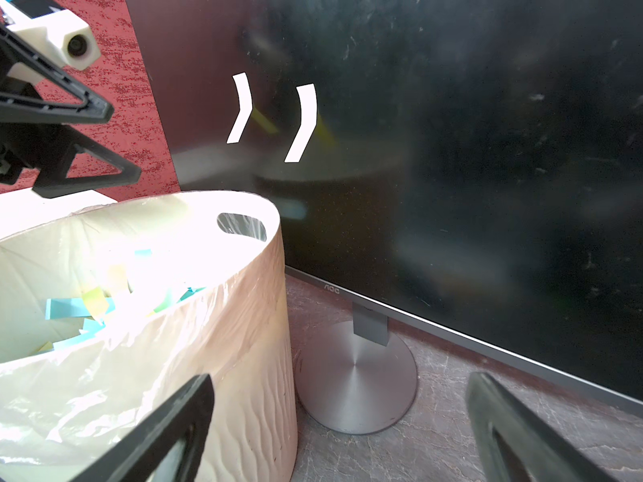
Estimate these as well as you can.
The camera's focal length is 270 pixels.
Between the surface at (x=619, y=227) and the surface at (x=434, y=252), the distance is 125 mm.
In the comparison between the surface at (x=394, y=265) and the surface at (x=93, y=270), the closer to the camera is the surface at (x=394, y=265).
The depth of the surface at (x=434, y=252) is 253 mm.
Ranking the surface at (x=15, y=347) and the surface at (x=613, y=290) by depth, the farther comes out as the surface at (x=15, y=347).
